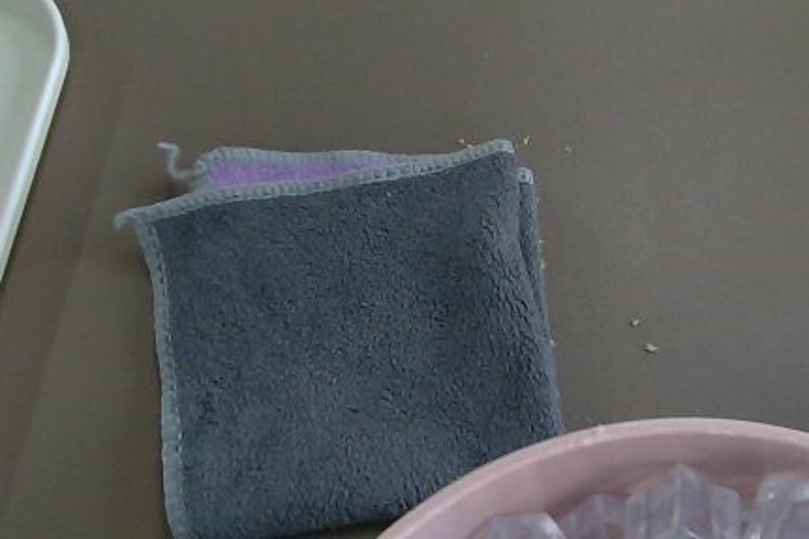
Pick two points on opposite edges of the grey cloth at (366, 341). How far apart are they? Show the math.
Actual size: about 12.5 cm
Endpoints: (160, 377), (545, 311)
Size in the image = sqrt((545 - 160)^2 + (377 - 311)^2) = 391 px
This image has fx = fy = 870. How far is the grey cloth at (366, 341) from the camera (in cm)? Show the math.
Depth = focal length * actual size / size in the image = 870 * 12.5 / 391 = 27.8 cm
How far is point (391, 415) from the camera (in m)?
0.275
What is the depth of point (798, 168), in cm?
32.2
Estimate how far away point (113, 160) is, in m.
0.304
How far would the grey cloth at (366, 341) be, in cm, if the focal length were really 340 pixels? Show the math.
Depth = focal length * actual size / size in the image = 340 * 12.5 / 391 = 10.9 cm
